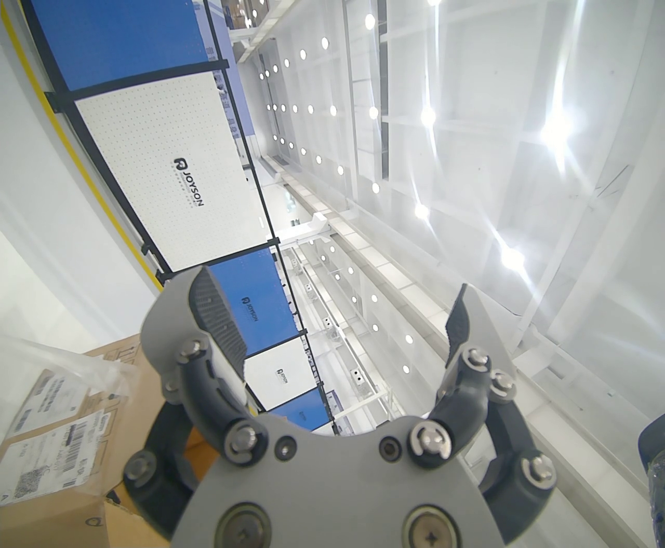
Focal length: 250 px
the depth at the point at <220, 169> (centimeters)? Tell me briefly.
The point at <220, 169> sits 206.4 cm from the camera.

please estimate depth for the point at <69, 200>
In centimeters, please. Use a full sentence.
The distance from the camera to the point at <69, 200> is 140.9 cm.

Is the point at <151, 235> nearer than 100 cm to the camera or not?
no

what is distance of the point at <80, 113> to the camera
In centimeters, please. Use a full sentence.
Looking through the camera, the point at <80, 113> is about 151.8 cm away.

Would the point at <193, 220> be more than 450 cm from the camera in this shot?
no

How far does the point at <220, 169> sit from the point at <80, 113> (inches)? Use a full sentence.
A straight line from the point at <80, 113> to the point at <220, 169> would be 37.2 in long.

